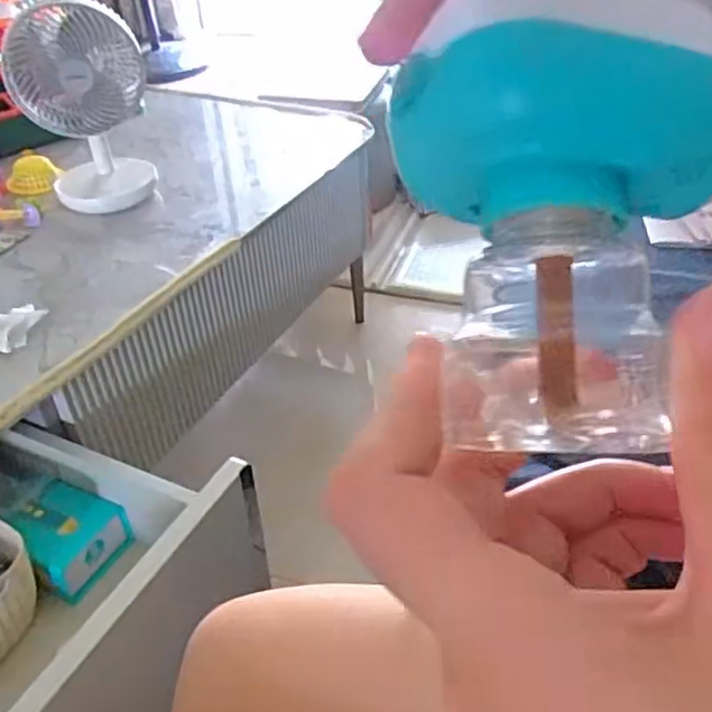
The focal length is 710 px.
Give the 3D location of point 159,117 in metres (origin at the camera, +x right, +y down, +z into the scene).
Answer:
(-0.360, -0.437, 1.315)

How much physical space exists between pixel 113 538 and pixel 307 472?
21.88 inches

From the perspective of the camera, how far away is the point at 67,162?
3.678 feet

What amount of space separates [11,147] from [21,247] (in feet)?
1.12

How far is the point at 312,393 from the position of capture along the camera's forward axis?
1321mm

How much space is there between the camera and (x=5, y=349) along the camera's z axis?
71.8 cm

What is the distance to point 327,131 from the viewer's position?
1284mm

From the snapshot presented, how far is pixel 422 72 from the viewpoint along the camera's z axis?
0.13m

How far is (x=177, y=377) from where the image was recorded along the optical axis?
2.896 ft

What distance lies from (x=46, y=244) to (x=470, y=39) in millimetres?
858

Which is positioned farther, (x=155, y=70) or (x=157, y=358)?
(x=155, y=70)

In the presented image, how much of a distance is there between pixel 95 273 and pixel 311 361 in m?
0.58

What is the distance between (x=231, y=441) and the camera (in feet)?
4.04

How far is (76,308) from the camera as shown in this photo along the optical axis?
0.78 m

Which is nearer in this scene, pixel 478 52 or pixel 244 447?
pixel 478 52

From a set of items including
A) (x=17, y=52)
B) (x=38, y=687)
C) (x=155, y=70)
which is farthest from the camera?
(x=155, y=70)

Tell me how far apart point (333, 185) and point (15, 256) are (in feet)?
1.47

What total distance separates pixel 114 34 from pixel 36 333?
383 millimetres

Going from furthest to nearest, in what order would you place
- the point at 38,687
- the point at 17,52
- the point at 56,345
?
the point at 17,52
the point at 56,345
the point at 38,687

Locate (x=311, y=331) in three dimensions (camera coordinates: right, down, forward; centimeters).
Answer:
(-8.8, -4.8, 139.2)

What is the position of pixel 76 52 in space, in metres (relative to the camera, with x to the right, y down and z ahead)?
(-0.328, -0.357, 0.844)

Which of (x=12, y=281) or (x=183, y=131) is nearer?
(x=12, y=281)

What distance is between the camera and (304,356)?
1.36m
